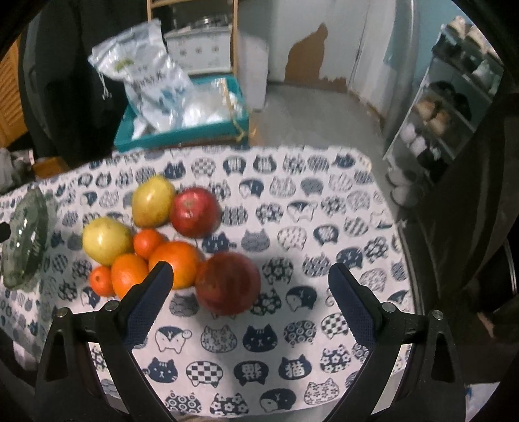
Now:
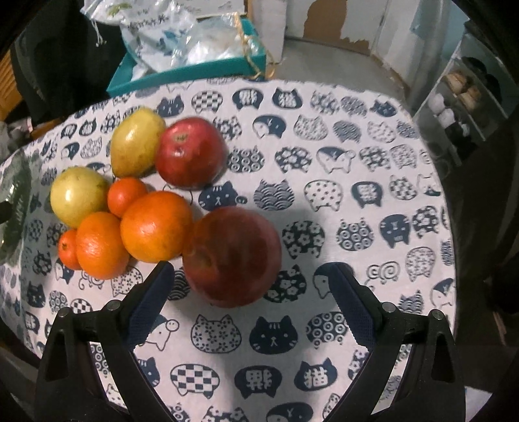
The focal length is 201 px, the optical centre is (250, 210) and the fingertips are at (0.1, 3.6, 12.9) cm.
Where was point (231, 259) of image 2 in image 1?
[228, 284]
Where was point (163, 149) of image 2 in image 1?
[177, 212]
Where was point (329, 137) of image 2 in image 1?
[297, 193]
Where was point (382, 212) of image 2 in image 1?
[338, 247]
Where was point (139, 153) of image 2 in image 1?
[157, 212]
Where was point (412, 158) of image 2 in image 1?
[366, 201]
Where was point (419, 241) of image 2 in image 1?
[371, 265]
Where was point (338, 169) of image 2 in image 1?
[303, 218]
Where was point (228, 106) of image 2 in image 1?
[220, 172]
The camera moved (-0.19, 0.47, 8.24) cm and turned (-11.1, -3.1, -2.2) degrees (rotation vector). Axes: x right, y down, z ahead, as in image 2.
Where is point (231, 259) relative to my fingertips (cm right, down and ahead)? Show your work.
Same point in image 1: (228, 284)
Lens distortion: too large to triangulate
Depth by eye: about 11.6 cm
Right of the camera = (x - centre x) * depth / focal length = (231 - 250) * 11.6 / 201 = -1.1 cm
Down from the camera = (y - centre y) * depth / focal length = (259 - 210) * 11.6 / 201 = 2.8 cm
Offset = (right, down, depth) - fingertips = (-1.1, 2.8, 11.6) - (0.1, 3.6, 12.9) = (-1.2, -0.8, -1.3) cm
Between the fingers? maybe
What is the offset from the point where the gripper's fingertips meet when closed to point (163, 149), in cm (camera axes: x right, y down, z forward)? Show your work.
Same point in image 1: (177, 212)
Lens distortion: too large to triangulate
Depth by eye: about 15.7 cm
Right of the camera: about -7.5 cm
Down from the camera: about -5.2 cm
Offset = (right, down, depth) - fingertips = (-7.5, -5.2, 15.7) - (0.1, 3.6, 12.9) = (-7.6, -8.8, 2.8) cm
Between the fingers? no
